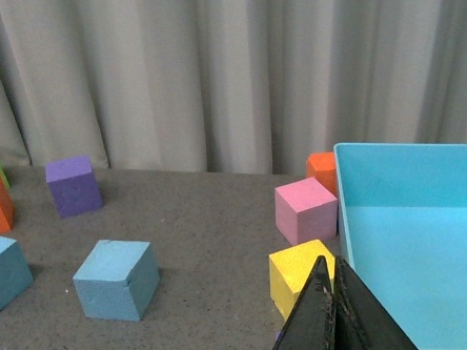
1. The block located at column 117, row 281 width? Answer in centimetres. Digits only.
9
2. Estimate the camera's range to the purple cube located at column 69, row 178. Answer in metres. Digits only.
0.57
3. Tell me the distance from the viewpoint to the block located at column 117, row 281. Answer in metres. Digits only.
0.41
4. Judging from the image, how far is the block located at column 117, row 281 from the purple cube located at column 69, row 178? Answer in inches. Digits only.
9
